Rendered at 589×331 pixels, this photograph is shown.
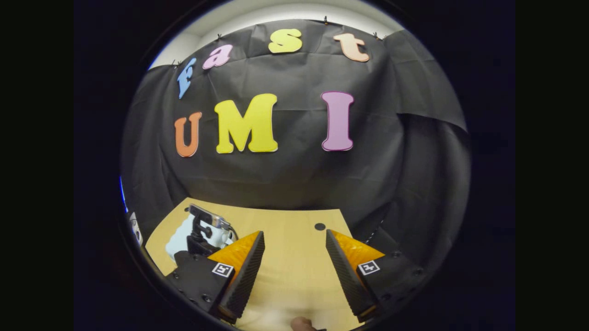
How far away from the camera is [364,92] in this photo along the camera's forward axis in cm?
60.8

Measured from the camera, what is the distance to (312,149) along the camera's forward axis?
0.687 metres

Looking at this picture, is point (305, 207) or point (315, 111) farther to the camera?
point (305, 207)

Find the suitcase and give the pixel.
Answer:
(176, 241)

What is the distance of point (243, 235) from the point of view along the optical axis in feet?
1.907

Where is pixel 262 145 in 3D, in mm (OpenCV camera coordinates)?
(-162, -127, 686)

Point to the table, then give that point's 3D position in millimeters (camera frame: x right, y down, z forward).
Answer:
[295, 229], at (-4, 343, 647)

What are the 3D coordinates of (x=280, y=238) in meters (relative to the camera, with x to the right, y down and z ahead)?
(-0.073, 0.366, 0.581)

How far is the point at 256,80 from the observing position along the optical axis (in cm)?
60.3

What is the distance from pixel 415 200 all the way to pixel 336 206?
520mm

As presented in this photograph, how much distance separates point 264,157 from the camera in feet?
2.324

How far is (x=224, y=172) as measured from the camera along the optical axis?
77.2 cm

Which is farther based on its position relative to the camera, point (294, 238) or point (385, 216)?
point (385, 216)

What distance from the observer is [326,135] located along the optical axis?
0.672 metres

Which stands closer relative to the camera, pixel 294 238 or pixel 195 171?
pixel 294 238

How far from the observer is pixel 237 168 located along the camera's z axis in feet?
2.433

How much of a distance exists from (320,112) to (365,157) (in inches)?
14.32

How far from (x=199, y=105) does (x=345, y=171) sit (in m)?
1.011

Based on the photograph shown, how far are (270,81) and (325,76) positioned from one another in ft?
0.928
